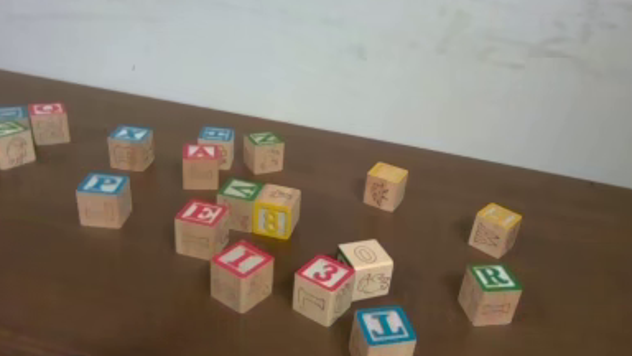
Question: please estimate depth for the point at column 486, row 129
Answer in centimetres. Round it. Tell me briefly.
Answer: Its depth is about 60 cm.

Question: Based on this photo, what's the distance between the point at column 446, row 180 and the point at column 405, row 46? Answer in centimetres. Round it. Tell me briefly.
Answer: Approximately 15 cm.

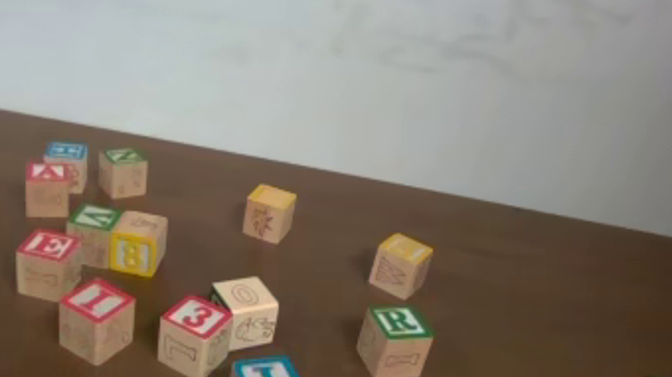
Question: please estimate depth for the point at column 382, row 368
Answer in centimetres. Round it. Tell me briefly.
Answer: Its depth is about 37 cm.

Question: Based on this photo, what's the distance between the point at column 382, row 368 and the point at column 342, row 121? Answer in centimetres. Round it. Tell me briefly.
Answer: Approximately 30 cm.

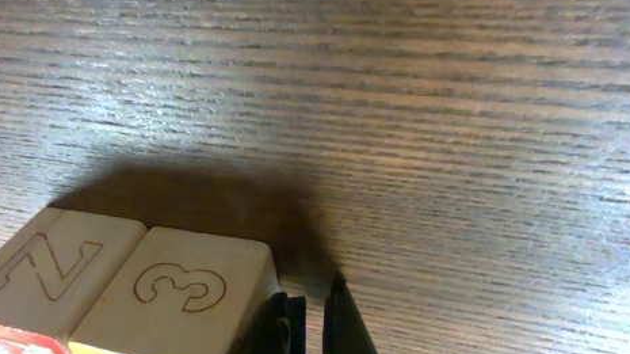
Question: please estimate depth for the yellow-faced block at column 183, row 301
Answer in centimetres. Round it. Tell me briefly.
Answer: Its depth is about 8 cm.

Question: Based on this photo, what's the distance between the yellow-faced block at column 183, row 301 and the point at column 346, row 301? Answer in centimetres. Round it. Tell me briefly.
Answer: Approximately 3 cm.

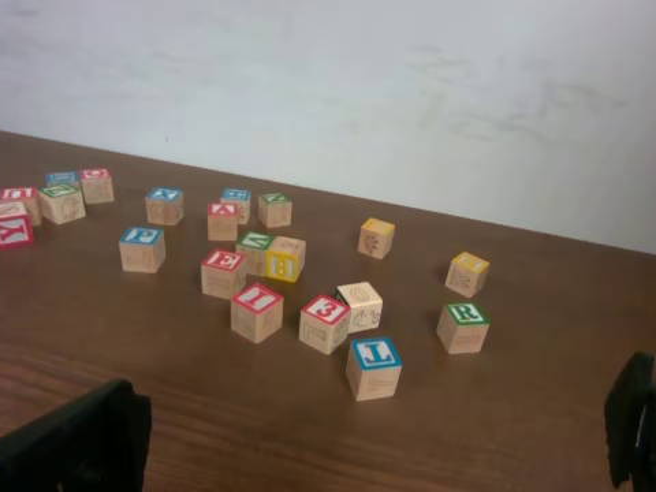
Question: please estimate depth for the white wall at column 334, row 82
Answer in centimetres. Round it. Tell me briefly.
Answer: Its depth is about 56 cm.

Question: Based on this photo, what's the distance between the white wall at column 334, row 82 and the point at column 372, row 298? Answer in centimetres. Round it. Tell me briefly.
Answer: Approximately 32 cm.

